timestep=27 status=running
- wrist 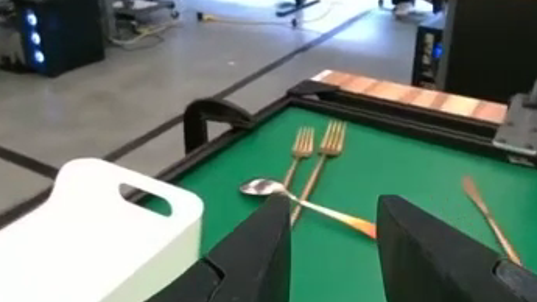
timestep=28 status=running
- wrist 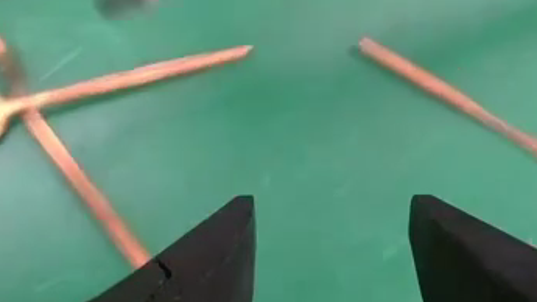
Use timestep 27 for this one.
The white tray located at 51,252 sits 0.42 m from the camera.
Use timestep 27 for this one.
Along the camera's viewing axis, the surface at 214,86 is 3.13 m out.
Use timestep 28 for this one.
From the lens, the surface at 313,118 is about 0.32 m away.
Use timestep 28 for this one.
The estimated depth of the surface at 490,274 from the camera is 0.07 m.
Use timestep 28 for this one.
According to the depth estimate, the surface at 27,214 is 0.24 m from the camera.
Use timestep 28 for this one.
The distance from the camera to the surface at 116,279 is 0.25 m.
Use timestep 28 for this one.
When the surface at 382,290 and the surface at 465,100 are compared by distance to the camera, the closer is the surface at 382,290.
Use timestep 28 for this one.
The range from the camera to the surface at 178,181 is 0.27 m.
